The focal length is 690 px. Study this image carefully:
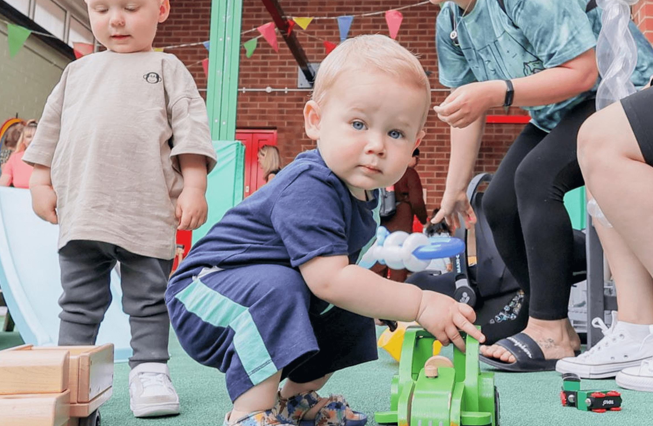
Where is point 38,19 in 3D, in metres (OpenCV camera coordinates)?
(-3.11, -2.09, 7.63)

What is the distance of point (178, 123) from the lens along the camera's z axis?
1.71 meters

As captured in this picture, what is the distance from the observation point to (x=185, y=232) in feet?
17.6

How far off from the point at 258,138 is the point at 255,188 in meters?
0.62

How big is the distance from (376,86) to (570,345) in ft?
4.37

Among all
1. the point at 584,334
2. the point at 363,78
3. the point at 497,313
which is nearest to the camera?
the point at 363,78

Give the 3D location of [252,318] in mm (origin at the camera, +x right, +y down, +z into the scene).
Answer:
(-113, 162, 1057)

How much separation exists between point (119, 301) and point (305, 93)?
618 centimetres

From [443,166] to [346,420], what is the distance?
7.16 m

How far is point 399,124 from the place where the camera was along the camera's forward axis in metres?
1.07

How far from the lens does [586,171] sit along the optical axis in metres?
1.55

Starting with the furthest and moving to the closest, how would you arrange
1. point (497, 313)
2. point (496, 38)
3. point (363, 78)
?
point (497, 313)
point (496, 38)
point (363, 78)

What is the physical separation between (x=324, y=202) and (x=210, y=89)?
3573 millimetres

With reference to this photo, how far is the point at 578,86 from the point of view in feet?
5.99

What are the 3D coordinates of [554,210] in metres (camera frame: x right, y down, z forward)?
(0.65, -0.01, 1.97)

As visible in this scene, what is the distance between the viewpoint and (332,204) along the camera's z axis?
1070mm

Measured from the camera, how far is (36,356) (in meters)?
1.00

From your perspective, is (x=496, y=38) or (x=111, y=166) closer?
(x=111, y=166)

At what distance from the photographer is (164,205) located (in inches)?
66.2

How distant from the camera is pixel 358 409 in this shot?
145 cm

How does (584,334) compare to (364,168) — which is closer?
(364,168)

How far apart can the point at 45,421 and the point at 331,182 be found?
53cm

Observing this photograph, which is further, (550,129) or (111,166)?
(550,129)
